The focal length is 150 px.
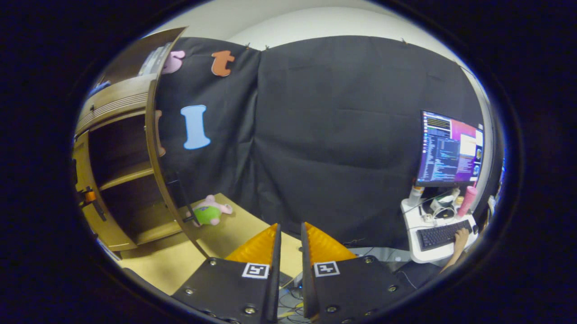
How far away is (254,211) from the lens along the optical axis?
120.0cm

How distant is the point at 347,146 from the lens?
67.7cm

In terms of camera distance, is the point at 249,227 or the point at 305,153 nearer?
the point at 249,227

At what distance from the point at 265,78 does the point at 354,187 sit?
0.975 m

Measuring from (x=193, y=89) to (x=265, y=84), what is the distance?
48.8 centimetres

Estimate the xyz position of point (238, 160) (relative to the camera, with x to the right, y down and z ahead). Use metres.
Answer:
(-0.370, -0.039, 1.007)

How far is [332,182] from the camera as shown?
2.561 feet

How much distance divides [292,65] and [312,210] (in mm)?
1076

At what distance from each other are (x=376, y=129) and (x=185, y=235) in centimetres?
102.4

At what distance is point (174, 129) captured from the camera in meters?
0.588

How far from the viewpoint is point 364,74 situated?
509 millimetres

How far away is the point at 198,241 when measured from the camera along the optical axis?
1.418 ft

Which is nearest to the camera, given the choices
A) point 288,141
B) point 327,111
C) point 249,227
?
point 249,227

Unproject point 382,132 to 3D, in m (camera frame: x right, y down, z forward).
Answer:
(0.443, -0.176, 0.566)

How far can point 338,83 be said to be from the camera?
1.971 feet

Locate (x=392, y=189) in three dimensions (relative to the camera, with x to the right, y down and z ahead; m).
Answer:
(0.538, 0.143, 0.603)

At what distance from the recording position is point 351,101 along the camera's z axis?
60.1 centimetres

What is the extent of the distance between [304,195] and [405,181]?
0.619m

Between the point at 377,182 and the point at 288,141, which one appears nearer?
the point at 377,182

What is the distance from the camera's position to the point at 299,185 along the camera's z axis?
0.898 metres

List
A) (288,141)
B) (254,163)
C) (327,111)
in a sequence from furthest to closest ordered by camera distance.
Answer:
(254,163) > (288,141) > (327,111)

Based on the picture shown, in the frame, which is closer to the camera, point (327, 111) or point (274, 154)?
point (327, 111)

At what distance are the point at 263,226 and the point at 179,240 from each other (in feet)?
1.292
